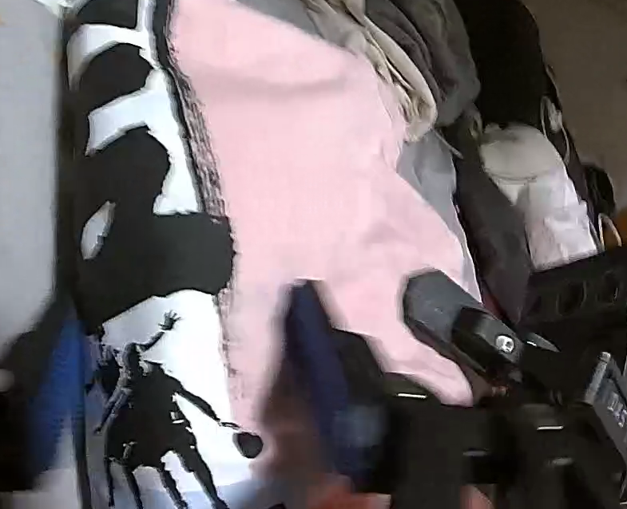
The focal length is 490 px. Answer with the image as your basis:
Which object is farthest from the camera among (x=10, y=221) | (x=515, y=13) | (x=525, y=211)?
(x=515, y=13)

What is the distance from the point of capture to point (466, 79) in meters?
0.765

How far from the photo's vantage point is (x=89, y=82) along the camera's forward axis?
0.114m

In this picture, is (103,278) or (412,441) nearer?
(412,441)

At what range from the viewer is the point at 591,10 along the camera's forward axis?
0.970 meters

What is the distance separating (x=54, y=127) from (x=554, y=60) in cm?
120.4

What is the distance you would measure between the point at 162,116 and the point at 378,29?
37.0 cm

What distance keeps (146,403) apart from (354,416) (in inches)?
1.53

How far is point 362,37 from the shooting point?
0.416 m

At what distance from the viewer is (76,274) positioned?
0.107 meters

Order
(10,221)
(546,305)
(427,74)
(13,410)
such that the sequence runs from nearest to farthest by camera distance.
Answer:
(13,410), (10,221), (546,305), (427,74)

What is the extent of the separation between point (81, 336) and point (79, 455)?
0.027 metres

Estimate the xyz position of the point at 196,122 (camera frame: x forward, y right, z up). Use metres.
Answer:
(0.120, -0.030, 0.034)

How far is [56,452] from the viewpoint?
0.074 m

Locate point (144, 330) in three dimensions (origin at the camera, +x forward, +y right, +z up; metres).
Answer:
(0.094, -0.033, -0.016)

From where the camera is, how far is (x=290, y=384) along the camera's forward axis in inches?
4.21

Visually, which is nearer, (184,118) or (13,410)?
(13,410)

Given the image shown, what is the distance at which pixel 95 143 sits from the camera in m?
0.108

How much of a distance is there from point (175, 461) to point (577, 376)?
12.9cm

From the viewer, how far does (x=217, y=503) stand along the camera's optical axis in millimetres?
84

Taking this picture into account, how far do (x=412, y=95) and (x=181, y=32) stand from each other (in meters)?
0.383

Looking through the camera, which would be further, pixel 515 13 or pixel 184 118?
pixel 515 13

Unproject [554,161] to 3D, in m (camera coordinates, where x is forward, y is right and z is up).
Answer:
(0.689, 0.381, 0.122)
